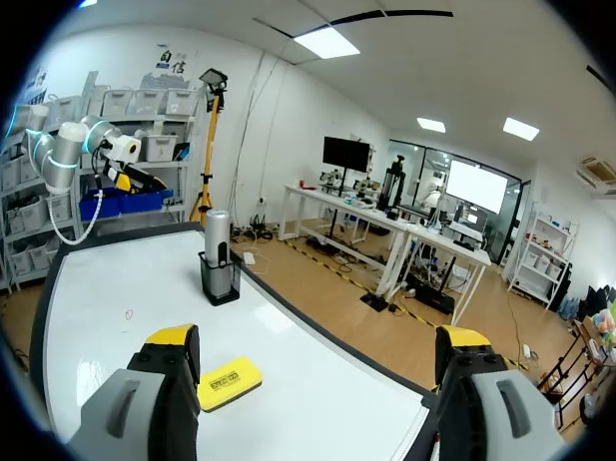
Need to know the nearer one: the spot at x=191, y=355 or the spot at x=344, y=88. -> The spot at x=191, y=355
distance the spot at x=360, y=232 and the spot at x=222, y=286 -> 3.55 m
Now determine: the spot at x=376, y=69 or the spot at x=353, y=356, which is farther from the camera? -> The spot at x=376, y=69
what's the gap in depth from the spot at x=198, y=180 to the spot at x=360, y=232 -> 1.52 m
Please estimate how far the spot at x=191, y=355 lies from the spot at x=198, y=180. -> 2.60 m
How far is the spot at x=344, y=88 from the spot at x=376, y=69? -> 1.08 m
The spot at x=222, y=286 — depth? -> 0.40 m
